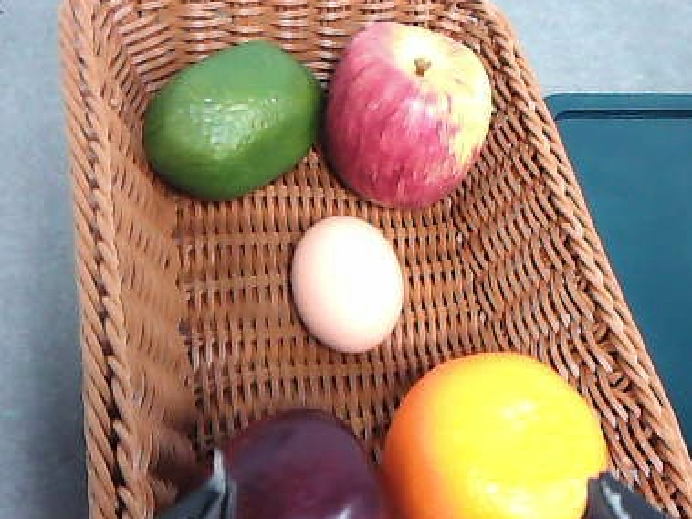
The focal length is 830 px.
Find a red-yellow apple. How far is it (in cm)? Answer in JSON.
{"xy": [409, 112], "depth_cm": 33.0}
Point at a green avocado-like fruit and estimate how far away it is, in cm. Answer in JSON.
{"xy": [232, 117], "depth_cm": 32.3}
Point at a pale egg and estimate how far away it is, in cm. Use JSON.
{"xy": [347, 282], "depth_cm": 31.6}
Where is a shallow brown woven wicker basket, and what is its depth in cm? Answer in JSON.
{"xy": [112, 322], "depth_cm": 26.4}
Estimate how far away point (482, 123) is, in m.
0.351
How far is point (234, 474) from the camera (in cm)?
24.9
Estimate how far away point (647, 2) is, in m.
0.541
